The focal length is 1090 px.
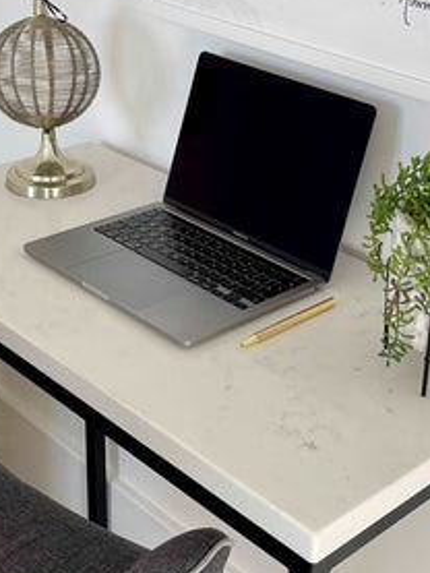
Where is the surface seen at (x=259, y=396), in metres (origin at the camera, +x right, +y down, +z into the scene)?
(0.04, 0.11, 1.09)

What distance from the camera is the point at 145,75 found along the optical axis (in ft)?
5.33

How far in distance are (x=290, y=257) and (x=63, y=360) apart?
0.33 m

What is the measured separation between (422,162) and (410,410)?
262 mm

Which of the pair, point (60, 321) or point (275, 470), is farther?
point (60, 321)

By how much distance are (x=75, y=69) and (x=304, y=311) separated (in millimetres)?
538

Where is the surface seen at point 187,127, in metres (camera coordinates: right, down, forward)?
(-0.04, -0.21, 1.46)

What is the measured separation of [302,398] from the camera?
43.0 inches

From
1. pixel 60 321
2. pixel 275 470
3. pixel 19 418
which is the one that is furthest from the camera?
pixel 19 418

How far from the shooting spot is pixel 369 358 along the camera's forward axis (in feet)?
3.80

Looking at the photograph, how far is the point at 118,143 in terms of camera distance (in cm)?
172

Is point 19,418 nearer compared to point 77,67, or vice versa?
point 77,67

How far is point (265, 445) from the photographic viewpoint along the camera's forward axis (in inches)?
40.3

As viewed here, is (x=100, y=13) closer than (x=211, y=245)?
No

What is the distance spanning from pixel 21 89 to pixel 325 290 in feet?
1.80

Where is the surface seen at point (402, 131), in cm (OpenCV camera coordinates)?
(22, -18, 128)

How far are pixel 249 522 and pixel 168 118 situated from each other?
0.78 meters

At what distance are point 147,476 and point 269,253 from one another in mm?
648

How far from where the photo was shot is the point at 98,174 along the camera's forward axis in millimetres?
1616

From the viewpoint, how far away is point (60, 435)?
6.66 feet

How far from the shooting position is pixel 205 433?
1037 mm

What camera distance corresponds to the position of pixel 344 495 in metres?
0.96

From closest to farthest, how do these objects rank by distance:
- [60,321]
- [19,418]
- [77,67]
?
1. [60,321]
2. [77,67]
3. [19,418]
